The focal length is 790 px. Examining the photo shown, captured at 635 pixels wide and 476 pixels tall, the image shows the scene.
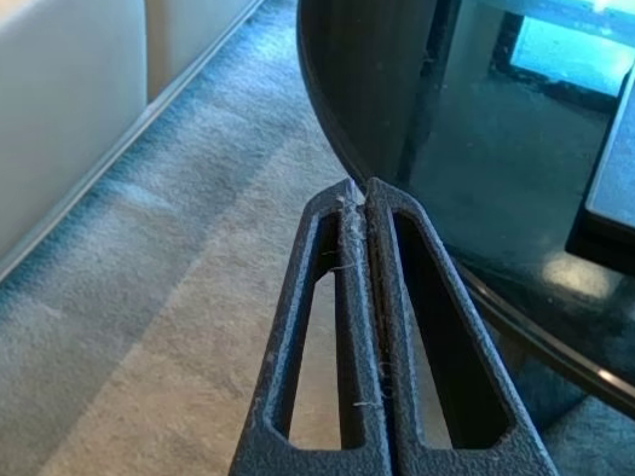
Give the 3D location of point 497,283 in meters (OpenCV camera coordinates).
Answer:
(0.113, 0.030, 0.511)

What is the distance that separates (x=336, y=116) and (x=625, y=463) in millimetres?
563

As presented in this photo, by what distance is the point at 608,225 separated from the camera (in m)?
0.53

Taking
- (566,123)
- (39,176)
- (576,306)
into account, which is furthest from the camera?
(39,176)

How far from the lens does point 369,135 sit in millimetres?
605

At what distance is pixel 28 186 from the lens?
86.5 cm

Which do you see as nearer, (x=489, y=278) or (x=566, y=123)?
(x=489, y=278)

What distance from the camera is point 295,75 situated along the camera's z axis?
138.8 centimetres

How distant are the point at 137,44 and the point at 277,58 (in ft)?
1.50

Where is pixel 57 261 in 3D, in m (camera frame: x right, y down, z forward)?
(-0.356, 0.034, 1.071)

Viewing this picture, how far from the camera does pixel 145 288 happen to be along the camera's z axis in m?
1.05

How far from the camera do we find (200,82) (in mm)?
1361

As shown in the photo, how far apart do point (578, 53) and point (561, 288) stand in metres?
0.28

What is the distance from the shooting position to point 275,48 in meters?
1.44

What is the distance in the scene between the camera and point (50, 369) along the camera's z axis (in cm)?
94.7

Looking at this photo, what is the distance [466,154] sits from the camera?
0.60 metres

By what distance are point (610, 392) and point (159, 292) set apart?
0.70 metres

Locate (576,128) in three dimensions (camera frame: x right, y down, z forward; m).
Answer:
(0.200, -0.084, 0.629)

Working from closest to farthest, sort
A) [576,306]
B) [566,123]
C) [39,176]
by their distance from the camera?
[576,306]
[566,123]
[39,176]

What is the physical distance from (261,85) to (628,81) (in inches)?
31.67

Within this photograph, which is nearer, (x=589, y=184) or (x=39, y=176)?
(x=589, y=184)

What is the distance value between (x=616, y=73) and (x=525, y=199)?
19.5 cm
